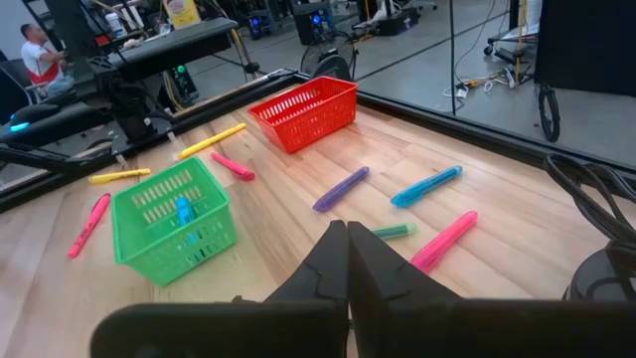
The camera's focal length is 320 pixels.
Would panning the wrist camera slightly right bring the pink marker located at <427, 258> nearer the image centre?
yes
Reading the objects left to right like words in a sentence, does the pink marker located at <427, 258> come before or after the purple marker located at <325, 203>?
after
